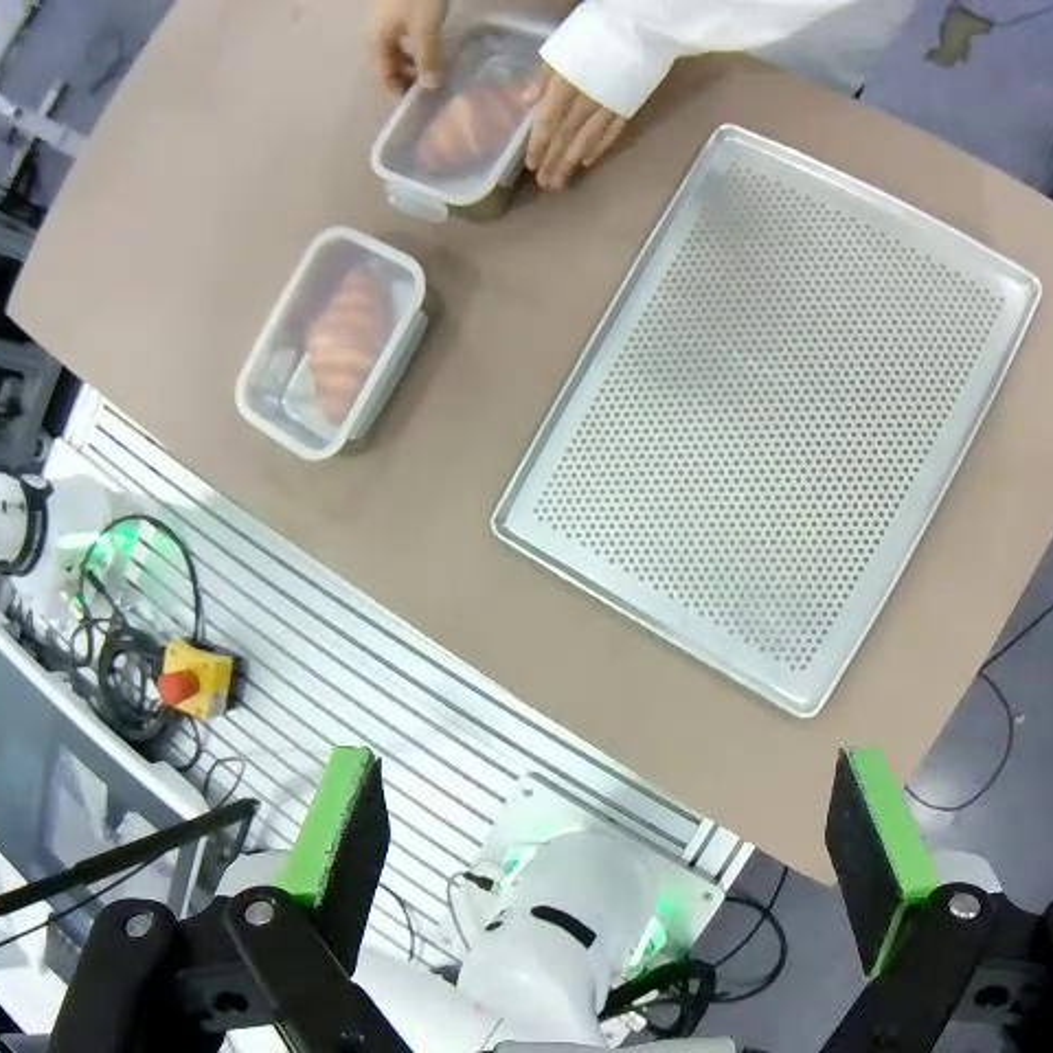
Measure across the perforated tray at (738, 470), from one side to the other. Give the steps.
Real span ≈ 30.8 cm
Edge pixels: (604, 319), (934, 505)
Apparent span = sqrt((934 - 604)^2 + (505 - 319)^2) = 379 px
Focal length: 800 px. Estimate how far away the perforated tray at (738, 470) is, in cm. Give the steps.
Depth = focal length * real span / apparent span = 800 * 30.8 / 379 = 65.0 cm
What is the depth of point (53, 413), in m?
1.85
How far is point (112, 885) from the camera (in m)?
0.83
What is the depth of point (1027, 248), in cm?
57.2
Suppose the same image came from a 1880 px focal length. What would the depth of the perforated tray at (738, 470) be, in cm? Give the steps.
Depth = focal length * real span / apparent span = 1880 * 30.8 / 379 = 152.8 cm
